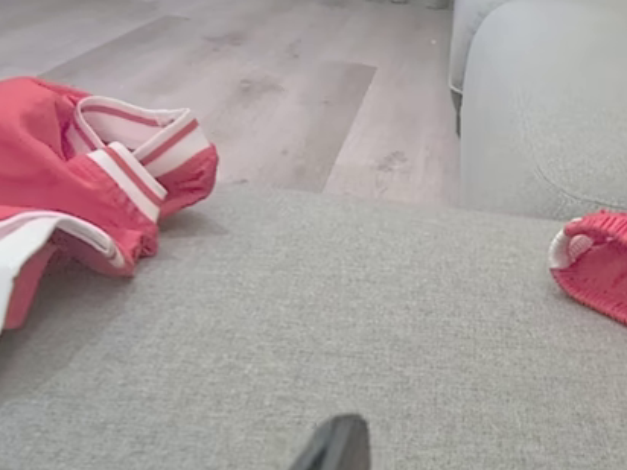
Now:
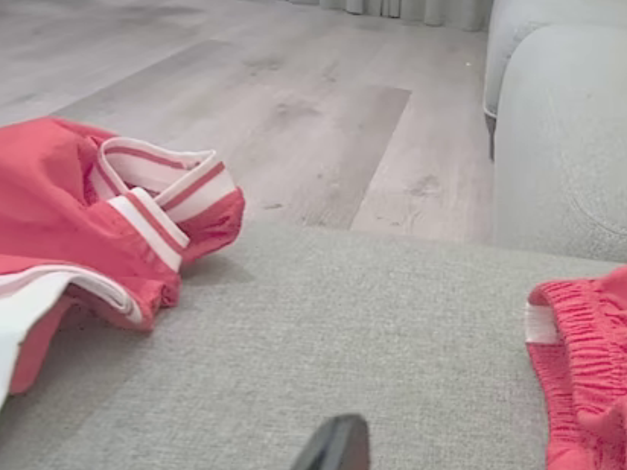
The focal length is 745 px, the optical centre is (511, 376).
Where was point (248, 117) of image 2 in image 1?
[212, 94]
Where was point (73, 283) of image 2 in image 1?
[59, 229]
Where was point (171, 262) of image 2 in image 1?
[149, 213]
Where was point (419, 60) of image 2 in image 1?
[384, 36]
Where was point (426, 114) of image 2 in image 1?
[392, 91]
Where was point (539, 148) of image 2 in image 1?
[503, 119]
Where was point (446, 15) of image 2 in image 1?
out of view
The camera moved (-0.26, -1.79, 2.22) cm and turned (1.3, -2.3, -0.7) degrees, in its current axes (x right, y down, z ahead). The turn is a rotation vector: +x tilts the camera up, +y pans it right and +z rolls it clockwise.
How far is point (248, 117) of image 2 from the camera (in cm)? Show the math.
Match in image 1: (212, 94)
Lens distortion: small
Without the rotation = (212, 94) rotated by (-1.3, 2.3, 0.7) degrees = (252, 114)
Disparity in x = 252 − 248 = 4 px, too small to triangulate
Depth by eye ≈ 181.2 cm
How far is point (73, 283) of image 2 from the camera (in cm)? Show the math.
Match in image 1: (59, 229)
Lens distortion: too large to triangulate
Depth by eye ≈ 26.3 cm
